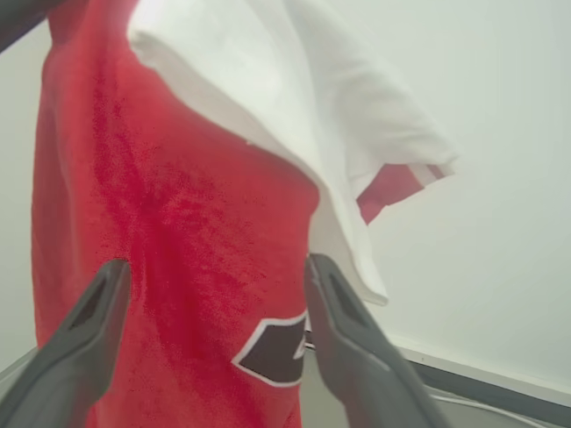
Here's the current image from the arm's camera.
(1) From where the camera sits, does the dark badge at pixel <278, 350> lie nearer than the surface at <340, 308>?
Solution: No.
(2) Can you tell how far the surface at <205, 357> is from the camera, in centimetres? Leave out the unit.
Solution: 13.7
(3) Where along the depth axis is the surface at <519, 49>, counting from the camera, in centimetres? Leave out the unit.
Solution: 48.3
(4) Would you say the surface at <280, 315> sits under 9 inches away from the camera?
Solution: Yes.
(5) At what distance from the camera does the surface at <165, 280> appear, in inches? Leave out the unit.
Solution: 5.1
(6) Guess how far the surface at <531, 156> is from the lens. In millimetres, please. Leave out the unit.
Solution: 526
